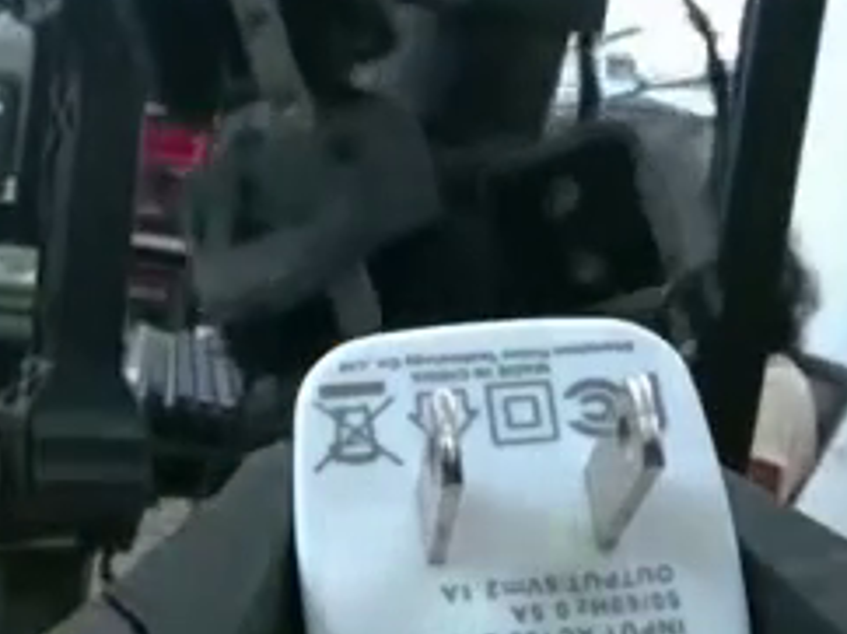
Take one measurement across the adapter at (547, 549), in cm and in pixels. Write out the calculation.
Physical size ≈ 3.3 cm
Endpoints: (304, 581), (734, 525)
Size in pixels = √((734 - 304)² + (581 - 525)²) = 434 px
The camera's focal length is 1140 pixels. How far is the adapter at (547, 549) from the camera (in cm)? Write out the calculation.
Depth = focal length · physical size / size in pixels = 1140 · 3.3 / 434 = 8.7 cm
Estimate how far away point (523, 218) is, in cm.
27.7
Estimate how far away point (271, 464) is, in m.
0.101
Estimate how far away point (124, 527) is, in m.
0.587
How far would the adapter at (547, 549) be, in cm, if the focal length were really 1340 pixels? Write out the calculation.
Depth = focal length · physical size / size in pixels = 1340 · 3.3 / 434 = 10.2 cm
